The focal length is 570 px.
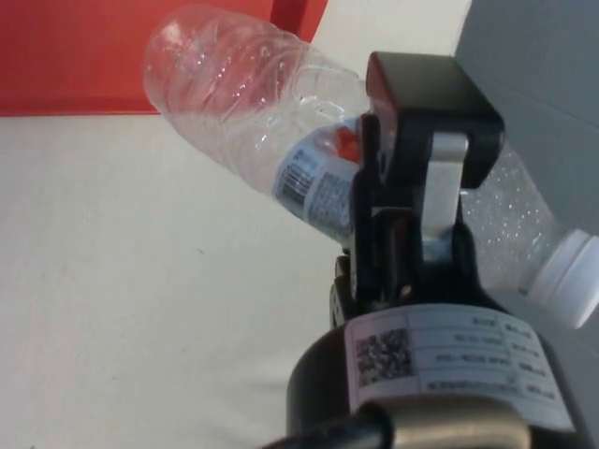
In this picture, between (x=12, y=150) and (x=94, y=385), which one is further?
(x=94, y=385)

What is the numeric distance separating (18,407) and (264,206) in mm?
302

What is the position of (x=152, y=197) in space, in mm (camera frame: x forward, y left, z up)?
(502, 131, 32)

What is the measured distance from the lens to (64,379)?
55.4cm

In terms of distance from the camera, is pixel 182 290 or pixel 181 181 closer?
pixel 181 181

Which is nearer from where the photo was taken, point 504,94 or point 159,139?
point 159,139

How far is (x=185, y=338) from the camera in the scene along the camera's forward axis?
2.050 feet

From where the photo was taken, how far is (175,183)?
509 millimetres

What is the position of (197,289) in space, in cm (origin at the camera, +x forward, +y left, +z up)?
(59.6, 10.8, -5.8)

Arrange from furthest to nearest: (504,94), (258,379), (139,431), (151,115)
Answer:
(504,94) > (258,379) > (139,431) > (151,115)

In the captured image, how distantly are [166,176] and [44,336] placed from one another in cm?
18.1

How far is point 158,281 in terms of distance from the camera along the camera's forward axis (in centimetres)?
55.8

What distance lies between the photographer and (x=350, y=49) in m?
0.546

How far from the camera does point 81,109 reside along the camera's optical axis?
1.345 ft

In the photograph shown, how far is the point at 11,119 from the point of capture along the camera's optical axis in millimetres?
399

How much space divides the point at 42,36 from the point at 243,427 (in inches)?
22.83

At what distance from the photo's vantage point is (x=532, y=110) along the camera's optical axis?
110.0 centimetres

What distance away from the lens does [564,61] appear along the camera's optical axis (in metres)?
1.025

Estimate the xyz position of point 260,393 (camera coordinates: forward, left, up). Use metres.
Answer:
(0.771, 0.055, -0.215)

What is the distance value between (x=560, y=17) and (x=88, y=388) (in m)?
0.981

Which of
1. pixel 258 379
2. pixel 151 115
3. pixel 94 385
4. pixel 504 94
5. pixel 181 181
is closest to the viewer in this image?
pixel 151 115

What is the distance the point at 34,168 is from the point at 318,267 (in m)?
0.362

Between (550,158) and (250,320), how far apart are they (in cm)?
70.6
